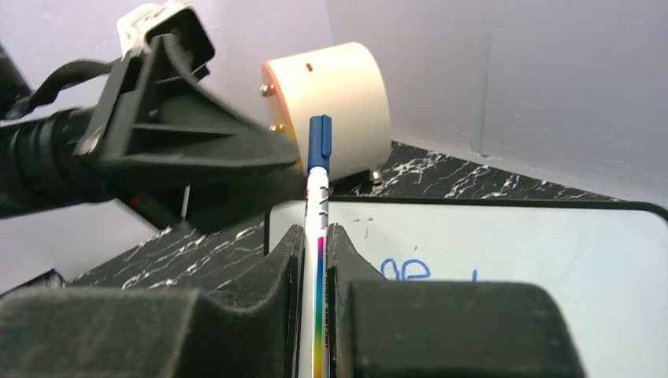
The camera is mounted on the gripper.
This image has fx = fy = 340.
Could you estimate how far the surface at (196, 28) is from the camera? 24.7 cm
The surface at (583, 52) closer than 100 cm to the lens? Answer yes or no. yes
If I'm looking through this camera, how far away is the surface at (599, 202)? 22.0 cm
Identify the one closer to the camera: the surface at (150, 76) or the surface at (120, 292). the surface at (120, 292)
I'd like the distance from the camera to the surface at (65, 179). 19.1 cm
Depth reading at the surface at (230, 190)? 19.4 cm
Please compute the straight-line distance between the surface at (196, 28) and the surface at (65, 179). 13.5 cm
